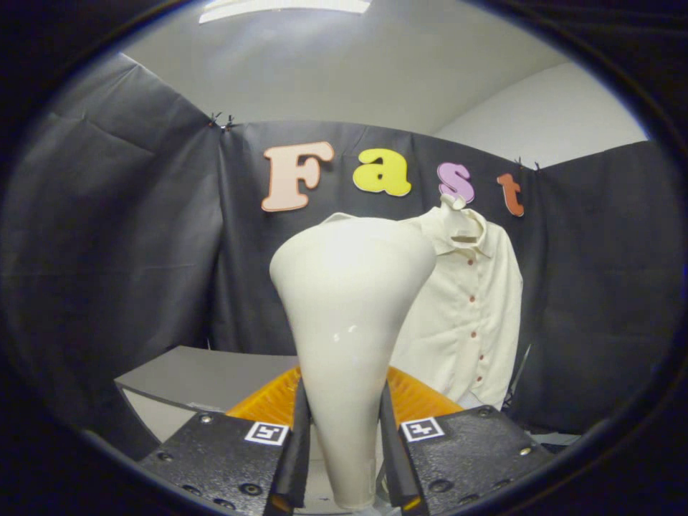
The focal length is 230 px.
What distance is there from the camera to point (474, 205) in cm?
89.4

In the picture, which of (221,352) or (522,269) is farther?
(522,269)

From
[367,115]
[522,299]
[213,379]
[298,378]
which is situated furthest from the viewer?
[367,115]

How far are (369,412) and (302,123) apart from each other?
1049 mm

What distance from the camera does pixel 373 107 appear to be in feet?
5.89

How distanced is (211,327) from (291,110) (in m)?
2.11

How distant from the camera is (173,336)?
49.7cm

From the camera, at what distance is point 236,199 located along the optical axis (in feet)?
2.36

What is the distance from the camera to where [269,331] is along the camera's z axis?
2.407 feet

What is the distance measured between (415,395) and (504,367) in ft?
2.00

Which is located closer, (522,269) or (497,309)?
(497,309)

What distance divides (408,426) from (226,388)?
40.9 cm

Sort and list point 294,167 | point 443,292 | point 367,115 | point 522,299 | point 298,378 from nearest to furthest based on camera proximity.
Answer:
point 298,378 < point 443,292 < point 294,167 < point 522,299 < point 367,115

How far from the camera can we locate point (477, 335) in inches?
18.17

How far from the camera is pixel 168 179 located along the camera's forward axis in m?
0.53

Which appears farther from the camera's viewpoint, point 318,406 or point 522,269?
point 522,269

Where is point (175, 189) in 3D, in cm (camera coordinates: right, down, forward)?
(-51.0, -24.5, 55.2)

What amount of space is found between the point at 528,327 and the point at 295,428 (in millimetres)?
1287

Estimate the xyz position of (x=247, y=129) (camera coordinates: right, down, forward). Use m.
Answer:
(-0.392, -0.607, 0.764)

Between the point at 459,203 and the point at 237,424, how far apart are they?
0.62 metres

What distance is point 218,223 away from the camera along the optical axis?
0.66 m

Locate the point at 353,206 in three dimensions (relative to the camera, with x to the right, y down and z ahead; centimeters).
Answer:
(3.3, -20.8, 80.0)

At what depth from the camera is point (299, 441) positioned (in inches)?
2.33
